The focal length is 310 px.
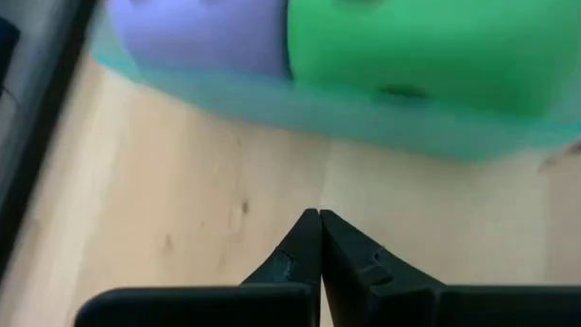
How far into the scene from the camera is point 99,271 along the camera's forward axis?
7.26 inches

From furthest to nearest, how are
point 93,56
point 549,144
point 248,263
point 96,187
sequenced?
point 93,56, point 96,187, point 248,263, point 549,144

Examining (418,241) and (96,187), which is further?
(96,187)

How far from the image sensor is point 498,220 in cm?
12.6

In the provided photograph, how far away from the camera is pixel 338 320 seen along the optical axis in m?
0.082

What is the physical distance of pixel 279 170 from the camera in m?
0.162

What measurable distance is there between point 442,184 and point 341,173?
0.045 m

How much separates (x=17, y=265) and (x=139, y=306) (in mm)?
247

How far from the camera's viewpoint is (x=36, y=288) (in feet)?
0.647

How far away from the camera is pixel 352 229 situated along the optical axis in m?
0.088

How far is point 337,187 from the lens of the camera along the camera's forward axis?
150 mm

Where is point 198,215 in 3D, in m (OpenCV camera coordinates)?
(-0.051, 0.029, 0.171)

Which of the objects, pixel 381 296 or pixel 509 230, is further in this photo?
pixel 509 230

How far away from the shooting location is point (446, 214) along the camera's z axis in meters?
0.132

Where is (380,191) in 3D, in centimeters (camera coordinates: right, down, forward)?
(4.2, 1.3, 14.3)

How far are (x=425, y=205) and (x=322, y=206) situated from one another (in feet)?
0.152

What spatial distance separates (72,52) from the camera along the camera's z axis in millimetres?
230

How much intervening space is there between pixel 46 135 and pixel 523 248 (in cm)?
29.2

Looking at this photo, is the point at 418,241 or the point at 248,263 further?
the point at 248,263

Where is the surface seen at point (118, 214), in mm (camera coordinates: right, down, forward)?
(-107, 31, 190)

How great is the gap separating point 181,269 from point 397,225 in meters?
0.115

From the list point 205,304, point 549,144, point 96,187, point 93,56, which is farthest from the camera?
point 93,56

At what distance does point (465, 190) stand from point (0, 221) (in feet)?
0.930
